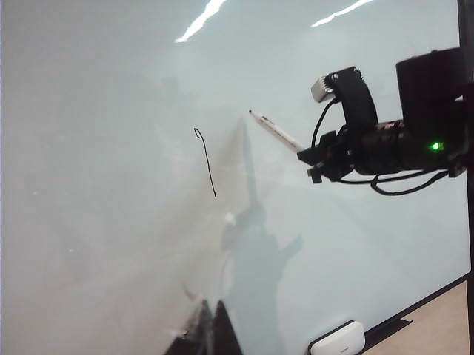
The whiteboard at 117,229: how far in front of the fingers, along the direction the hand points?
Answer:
33.0 cm.
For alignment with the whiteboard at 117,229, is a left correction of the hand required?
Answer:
Yes.
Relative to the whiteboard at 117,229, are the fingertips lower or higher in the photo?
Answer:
Lower.
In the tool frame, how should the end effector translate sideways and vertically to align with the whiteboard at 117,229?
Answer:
Left by 17.9 cm and down by 22.7 cm.
